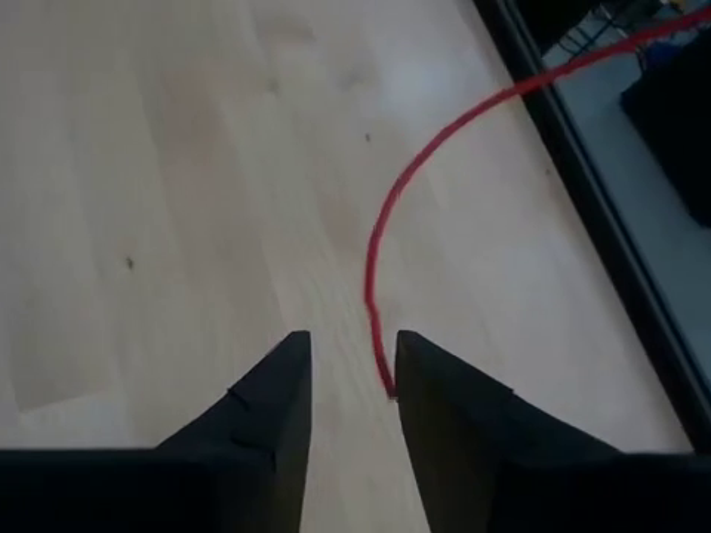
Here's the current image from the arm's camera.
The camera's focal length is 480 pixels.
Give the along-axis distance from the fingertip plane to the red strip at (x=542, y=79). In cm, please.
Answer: Roughly 32.1 centimetres.
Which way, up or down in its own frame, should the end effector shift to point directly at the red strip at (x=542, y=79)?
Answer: The gripper should go up.
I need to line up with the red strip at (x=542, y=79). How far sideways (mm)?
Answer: Probably 179 millimetres right.
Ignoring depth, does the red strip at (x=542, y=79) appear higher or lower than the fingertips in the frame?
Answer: In the frame, the red strip at (x=542, y=79) appears higher than the fingertips.
